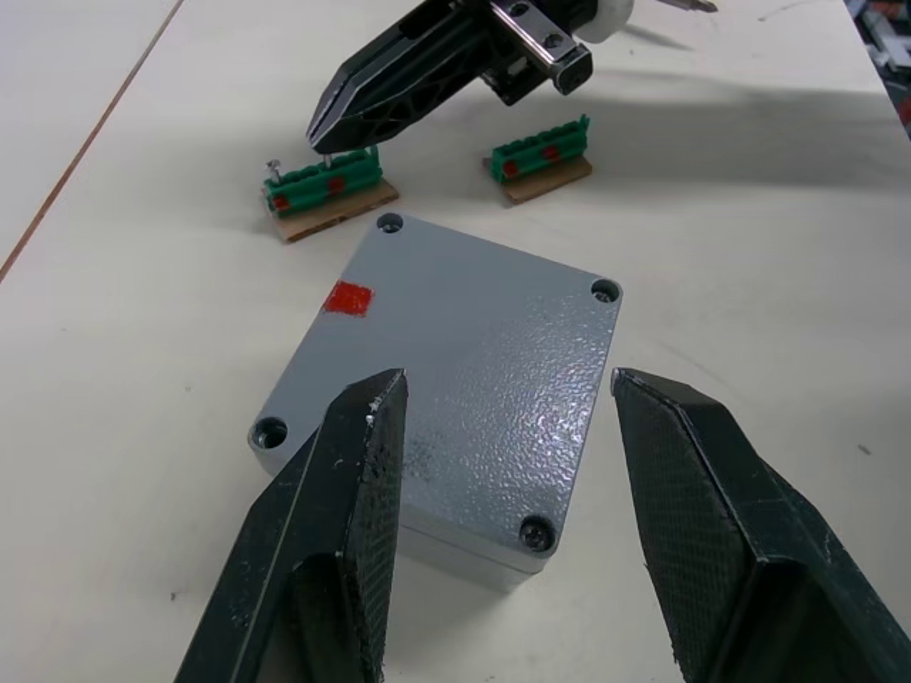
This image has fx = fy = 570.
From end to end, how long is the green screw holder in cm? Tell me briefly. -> Along its longest axis, the green screw holder measures 4.8 centimetres.
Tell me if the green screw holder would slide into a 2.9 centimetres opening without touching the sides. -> Yes
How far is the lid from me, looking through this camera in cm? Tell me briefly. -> The lid has a depth from the camera of 13.6 centimetres.
